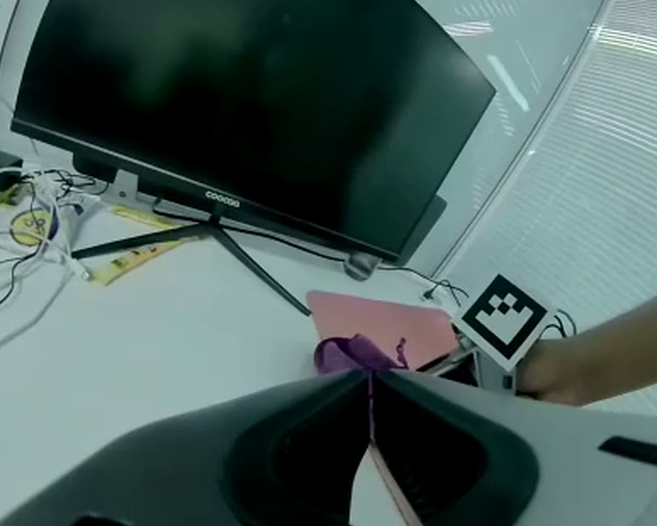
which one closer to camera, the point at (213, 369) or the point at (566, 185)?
the point at (213, 369)
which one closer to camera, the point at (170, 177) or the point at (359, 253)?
the point at (170, 177)
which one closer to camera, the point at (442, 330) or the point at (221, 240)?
the point at (221, 240)
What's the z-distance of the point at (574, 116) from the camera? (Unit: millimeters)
531 millimetres
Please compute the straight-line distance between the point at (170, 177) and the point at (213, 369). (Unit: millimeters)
226 millimetres
